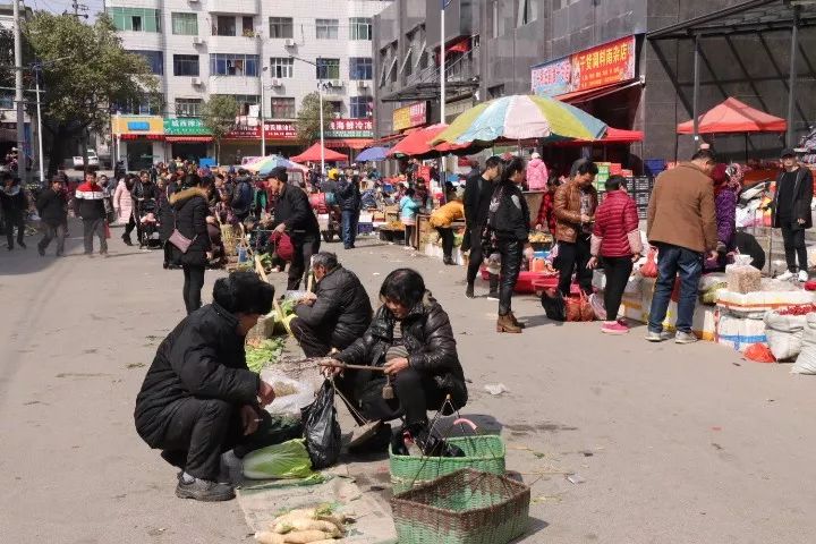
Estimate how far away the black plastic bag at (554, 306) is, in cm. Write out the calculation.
Edges: (555, 290), (555, 321)
Physical size ≈ 34.2 cm
Apparent size = 321 − 290 = 31 px
Focal length ≈ 940 px
Distance = focal length × physical size ÷ apparent size = 940 × 34.2 ÷ 31 = 1037.0 cm
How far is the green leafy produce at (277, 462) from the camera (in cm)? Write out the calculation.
Edges: (241, 464), (310, 457)
Physical size ≈ 38.7 cm
Apparent size = √((310 − 241)² + (464 − 457)²) = 69 px
Distance = focal length × physical size ÷ apparent size = 940 × 38.7 ÷ 69 = 527.2 cm
